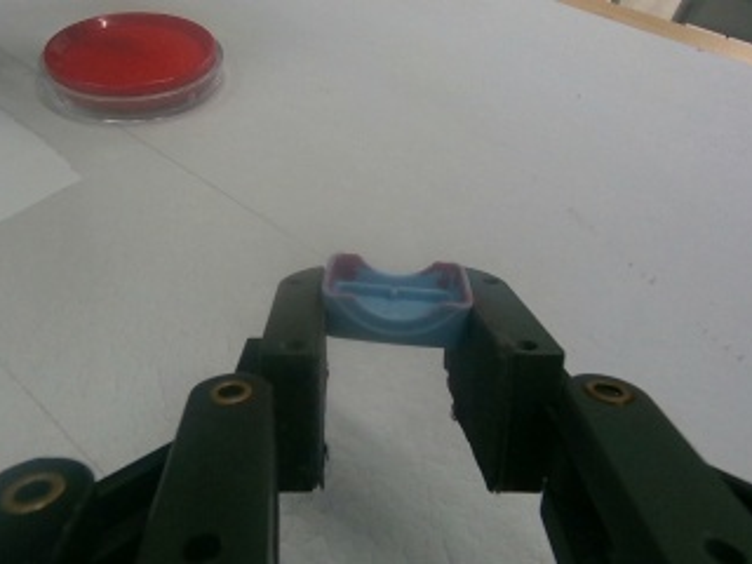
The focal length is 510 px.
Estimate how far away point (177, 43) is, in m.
0.240
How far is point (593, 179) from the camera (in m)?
0.216
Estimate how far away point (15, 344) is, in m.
0.144
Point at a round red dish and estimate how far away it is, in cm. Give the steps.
Position in the image: (132, 52)
Edges: (43, 54), (217, 54)
Size in pixels = 217 - 43 = 174 px
Real size ~ 7.5 cm
Depth = focal length * real size / size in pixels = 510 * 7.5 / 174 = 22.0 cm
